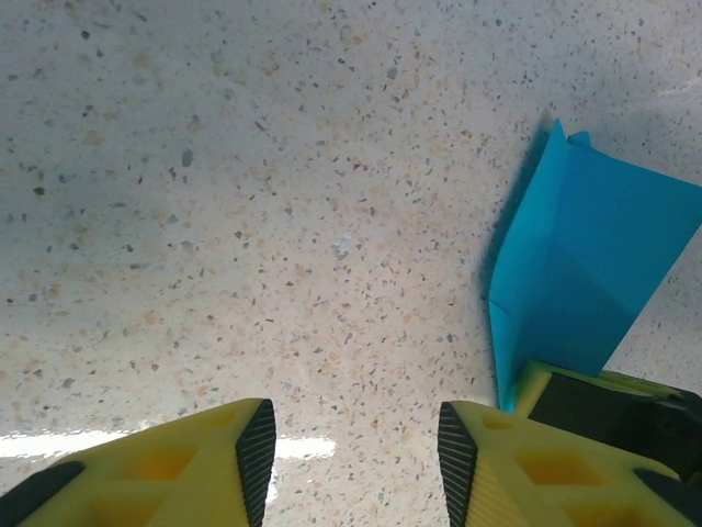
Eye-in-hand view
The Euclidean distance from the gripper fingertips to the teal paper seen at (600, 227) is 18.9 cm.
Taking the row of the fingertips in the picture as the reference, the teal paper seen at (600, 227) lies above it.
